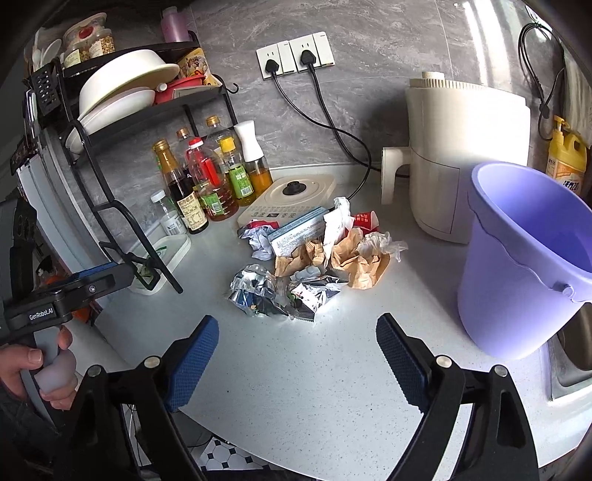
(1) How far are the cream air fryer at (463, 155) and the crumpled printed wrapper at (259, 236) from each other?
Solution: 338 mm
(2) How far are the spot at (463, 211) and the crumpled silver foil wrapper at (259, 292) from each other?
Solution: 316 mm
(3) How far are the white paper bag at (335, 222) and the blue-and-white carton at (300, 231) from each other?
Solution: 64 mm
(4) How far are the spot at (240, 337) and the spot at (121, 310) from each other?
Solution: 325 mm
(5) How far are the spot at (476, 299) and the spot at (313, 175) from each other?
Solution: 479 mm
(6) How far are the spot at (282, 282) and the spot at (286, 151) from each other?
Solution: 393 mm
(7) How far off is the white paper bag at (335, 222) from whoever took this picture?
Solution: 297 mm
